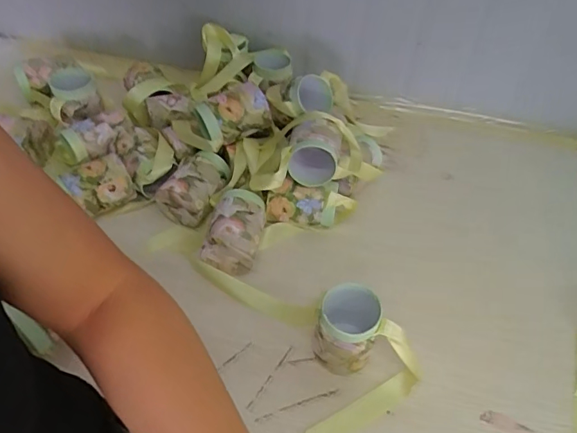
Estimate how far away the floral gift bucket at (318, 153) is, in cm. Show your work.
Edges: (314, 120), (314, 187)
Physical span ≈ 9.6 cm
Apparent span = 187 - 120 = 67 px
Focal length ≈ 470 px
Depth = focal length * physical span / apparent span = 470 * 9.6 / 67 = 67.3 cm
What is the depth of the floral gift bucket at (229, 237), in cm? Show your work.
Edges: (248, 190), (222, 271)
Physical span ≈ 11.8 cm
Apparent span = sqrt((248 - 222)^2 + (271 - 190)^2) = 85 px
Depth = focal length * physical span / apparent span = 470 * 11.8 / 85 = 65.2 cm
